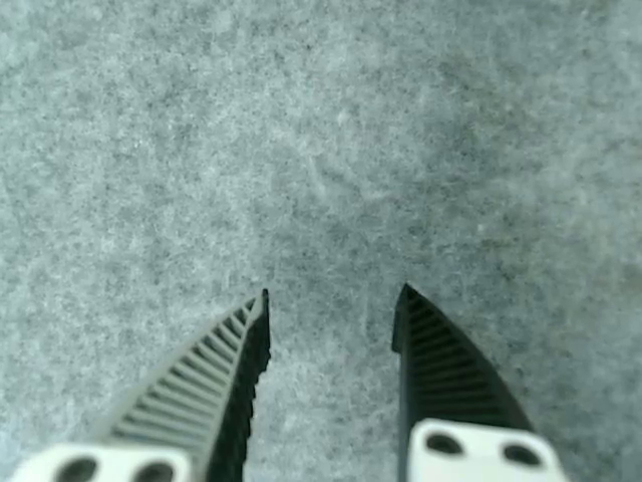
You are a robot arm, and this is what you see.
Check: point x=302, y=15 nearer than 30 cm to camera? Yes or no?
yes
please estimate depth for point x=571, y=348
12.4 cm
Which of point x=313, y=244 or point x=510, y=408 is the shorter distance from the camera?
point x=510, y=408
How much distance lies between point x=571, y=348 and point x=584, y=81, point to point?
7.1 cm
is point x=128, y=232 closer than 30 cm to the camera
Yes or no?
yes
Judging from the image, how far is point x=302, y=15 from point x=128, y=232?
7.8 cm
